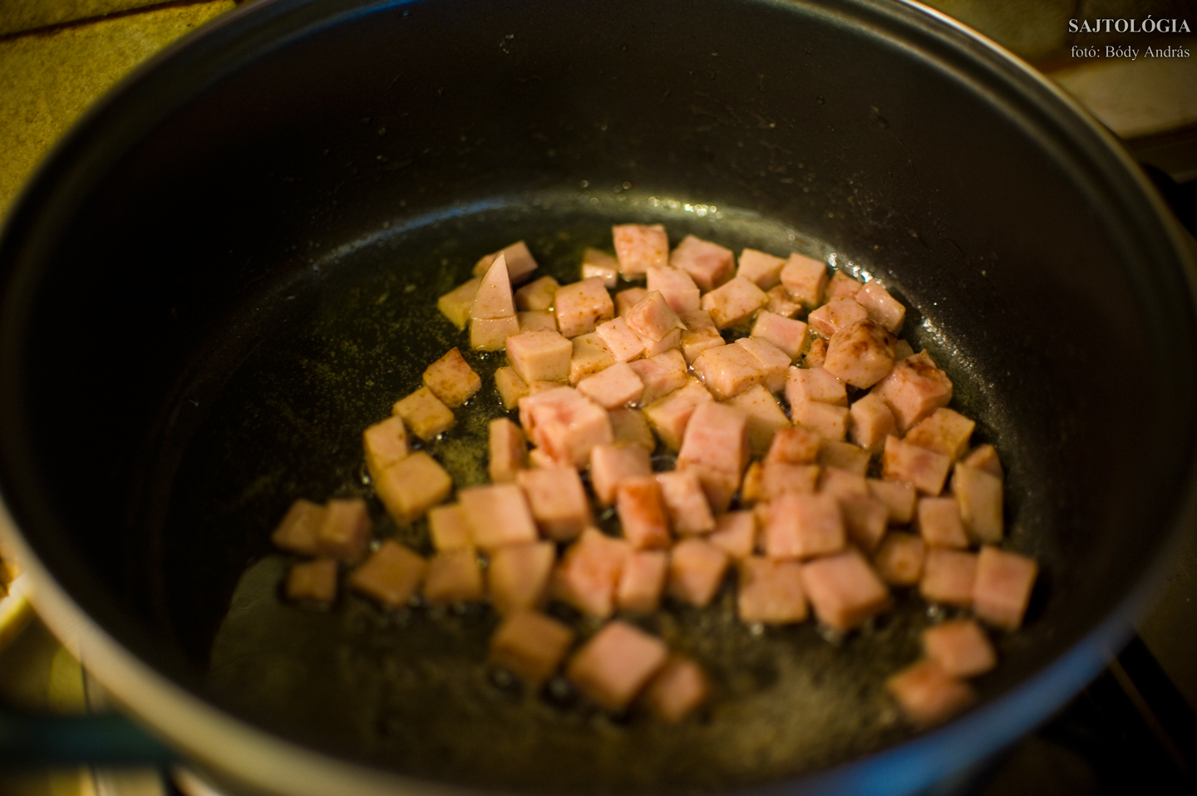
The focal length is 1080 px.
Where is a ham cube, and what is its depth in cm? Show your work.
Pixel: (617, 665)
Edges: (577, 689), (660, 640)
Apparent size = √((660 − 577)² + (689 − 640)²) = 96 px
Actual size ≈ 1.8 cm
Depth = focal length × actual size / apparent size = 1080 × 1.8 / 96 = 20.2 cm
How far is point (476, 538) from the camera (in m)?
0.22
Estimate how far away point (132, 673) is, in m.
0.16
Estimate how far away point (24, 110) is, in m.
0.26
